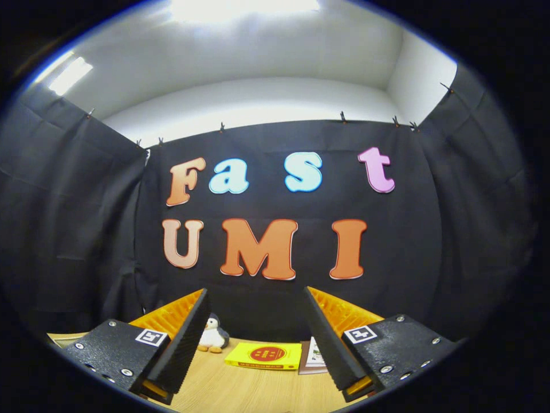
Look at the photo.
Q1. Of the point at (222, 177) and the point at (360, 299), which lies nearer to the camera?
A1. point at (360, 299)

Q2. Depth-wise, the point at (313, 86) or the point at (239, 180): which comes first?
A2. point at (239, 180)

Q3. The point at (324, 197) and the point at (227, 143): how much farther off is the second one, in meters?
A3. 0.223

Q4. In three-dimensional space, how far apart are the point at (222, 177) and the point at (313, 86), in meters?
A4. 1.743

Q5. Q: distance between the point at (125, 230) and the point at (324, 197), in meters?
A5. 1.267

